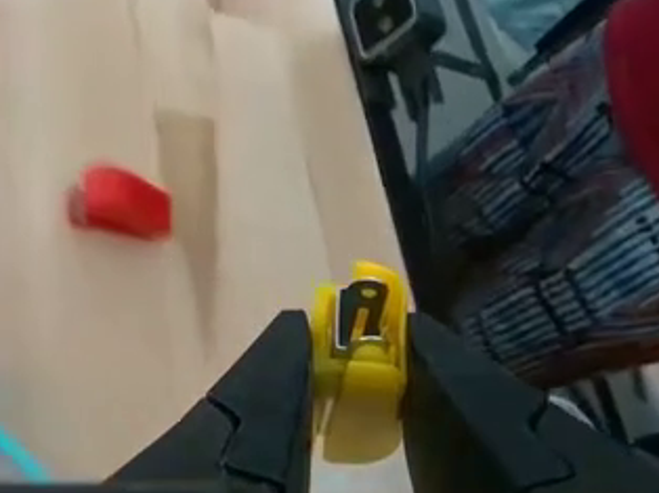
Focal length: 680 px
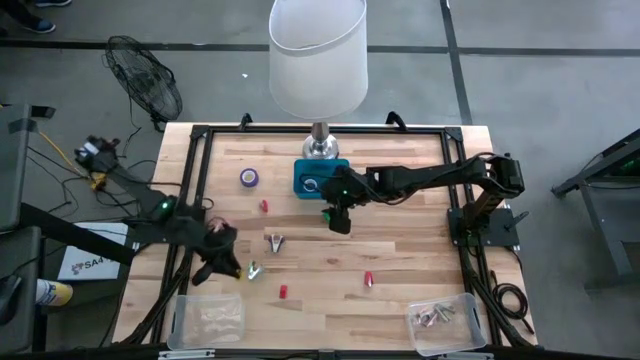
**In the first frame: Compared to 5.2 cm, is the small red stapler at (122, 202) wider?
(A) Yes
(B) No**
(B) No

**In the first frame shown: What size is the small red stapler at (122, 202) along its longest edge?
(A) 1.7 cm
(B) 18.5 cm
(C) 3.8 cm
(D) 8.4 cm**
(C) 3.8 cm

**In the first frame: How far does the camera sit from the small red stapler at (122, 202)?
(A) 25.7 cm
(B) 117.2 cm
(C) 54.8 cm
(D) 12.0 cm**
(A) 25.7 cm

